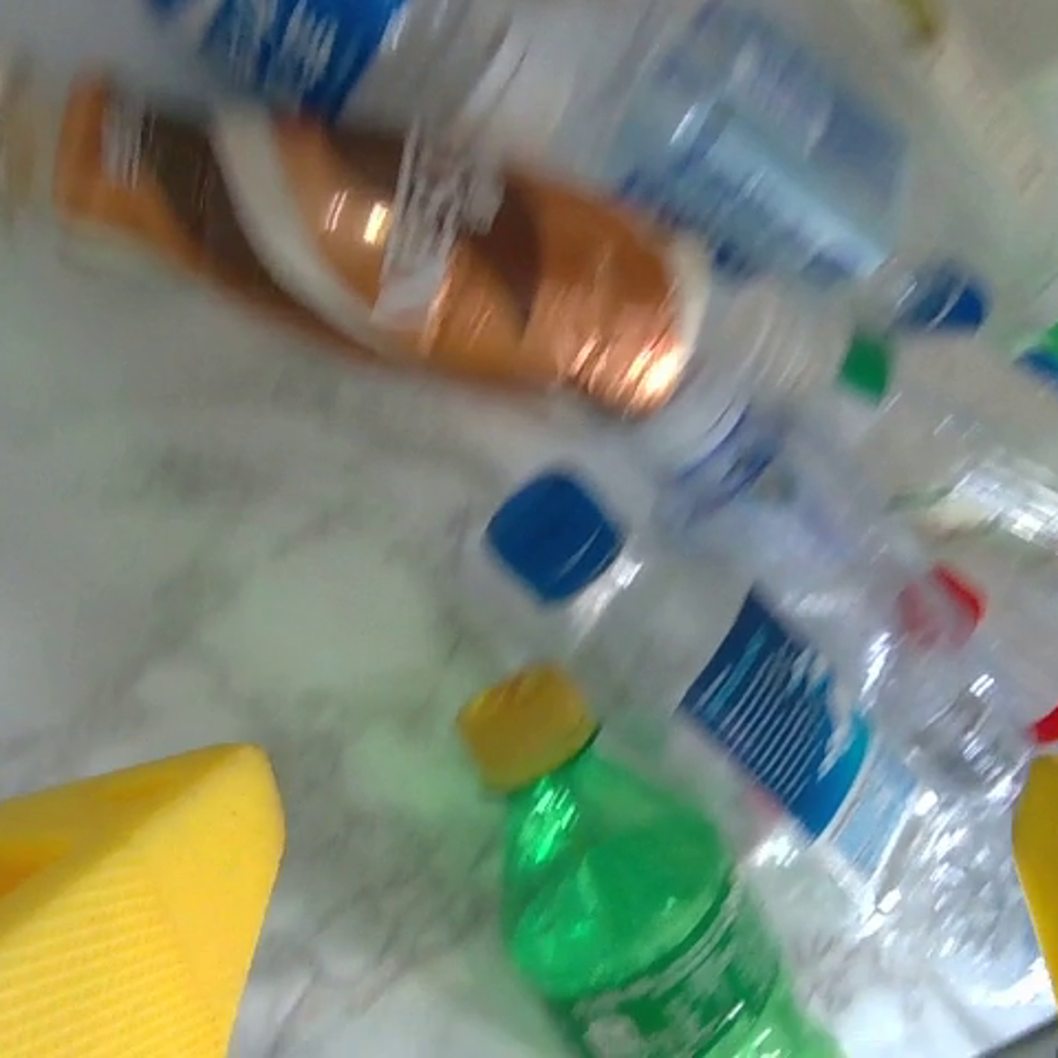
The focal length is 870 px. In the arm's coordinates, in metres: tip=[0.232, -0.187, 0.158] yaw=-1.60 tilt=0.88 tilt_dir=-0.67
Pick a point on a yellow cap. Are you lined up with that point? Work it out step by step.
Yellow cap: pixel (532, 721)
Where the gripper would land, going straight down: (307, 714)
Error right in the picture ~ 0.040 m
Error up in the picture ~ 0.000 m
Picture right, in the arm's axes = (cos(yaw), sin(yaw)) = (cos(-1.60), sin(-1.60)) = (-0.029, -1.000)
Picture up, in the arm's axes = (-sin(yaw), cos(yaw)) = (1.000, -0.029)
Move = error right * picture right + error up * picture up = 0.040 * (-0.029, -1.000) + 0.000 * (1.000, -0.029) = (-0.001, -0.040) m
Target = tip + move = (0.232, -0.187) + (-0.001, -0.040) = (0.231, -0.227) m
Distance to move = sqrt((-0.001)**2 + (-0.040)**2) = 0.040 m
Lined up (within 0.02 m)? 0.040 >= 0.02, so no
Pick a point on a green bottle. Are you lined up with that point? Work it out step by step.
Green bottle: pixel (633, 931)
Where the gripper would land, going straight down: (307, 714)
Error right in the picture ~ 0.059 m
Error up in the picture ~ -0.045 m
Picture right, in the arm's axes = (cos(yaw), sin(yaw)) = (cos(-1.60), sin(-1.60)) = (-0.029, -1.000)
Picture up, in the arm's axes = (-sin(yaw), cos(yaw)) = (1.000, -0.029)
Move = error right * picture right + error up * picture up = 0.059 * (-0.029, -1.000) + (-0.045) * (1.000, -0.029) = (-0.047, -0.058) m
Target = tip + move = (0.232, -0.187) + (-0.047, -0.058) = (0.185, -0.245) m
Distance to move = sqrt((-0.047)**2 + (-0.058)**2) = 0.075 m
Lined up (within 0.02 m)? 0.075 >= 0.02, so no
